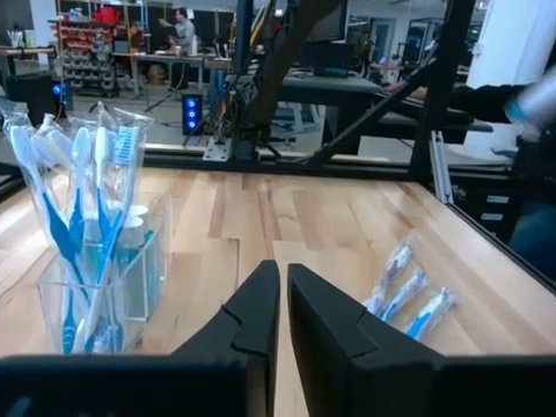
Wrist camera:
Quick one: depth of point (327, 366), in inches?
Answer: 2.8in
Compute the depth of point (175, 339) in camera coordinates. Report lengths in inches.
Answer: 12.7in
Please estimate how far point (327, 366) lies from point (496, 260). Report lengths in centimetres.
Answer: 51.9cm
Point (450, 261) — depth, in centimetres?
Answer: 49.5cm
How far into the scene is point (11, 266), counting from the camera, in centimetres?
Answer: 38.9cm
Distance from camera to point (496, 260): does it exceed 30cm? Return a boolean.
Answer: true
